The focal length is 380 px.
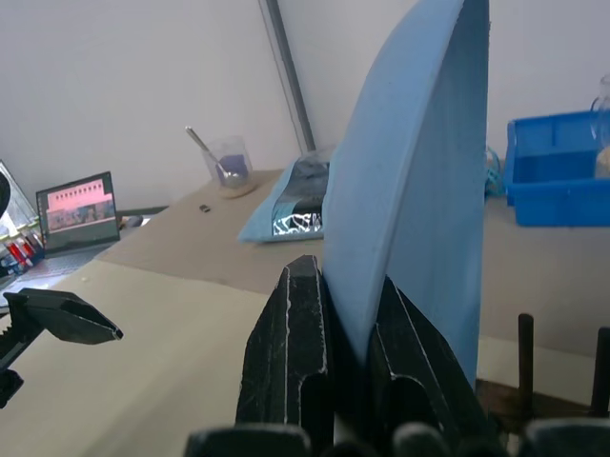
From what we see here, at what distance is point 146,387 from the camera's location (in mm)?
370

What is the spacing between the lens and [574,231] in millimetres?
405

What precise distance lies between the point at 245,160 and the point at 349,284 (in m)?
0.743

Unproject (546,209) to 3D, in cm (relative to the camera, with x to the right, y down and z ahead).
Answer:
(26.8, -2.1, 40.5)

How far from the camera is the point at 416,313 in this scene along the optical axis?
67mm

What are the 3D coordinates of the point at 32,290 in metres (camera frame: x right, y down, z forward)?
(-0.146, 0.034, 0.203)

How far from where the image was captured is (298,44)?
0.876 metres

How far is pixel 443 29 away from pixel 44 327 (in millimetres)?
235

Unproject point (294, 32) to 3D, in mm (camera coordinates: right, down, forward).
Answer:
(-11, -455, 866)

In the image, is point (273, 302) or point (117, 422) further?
point (117, 422)

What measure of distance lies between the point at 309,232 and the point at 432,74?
0.468 metres

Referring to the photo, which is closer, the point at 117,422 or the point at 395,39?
the point at 395,39

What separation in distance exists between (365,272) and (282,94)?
95.8cm

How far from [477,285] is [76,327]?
0.199 meters

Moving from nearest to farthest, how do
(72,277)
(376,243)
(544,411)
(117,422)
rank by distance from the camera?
(376,243)
(544,411)
(117,422)
(72,277)

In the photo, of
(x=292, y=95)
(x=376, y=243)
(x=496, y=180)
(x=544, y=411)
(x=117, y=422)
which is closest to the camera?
(x=376, y=243)

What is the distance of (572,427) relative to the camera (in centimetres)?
4.9

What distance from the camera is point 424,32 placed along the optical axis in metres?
0.070

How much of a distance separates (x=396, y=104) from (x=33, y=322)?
8.77 inches

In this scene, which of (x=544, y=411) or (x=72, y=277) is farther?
(x=72, y=277)

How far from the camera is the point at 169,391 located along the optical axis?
14.13 inches

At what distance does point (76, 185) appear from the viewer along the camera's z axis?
111.2 cm

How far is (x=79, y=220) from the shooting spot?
1102mm
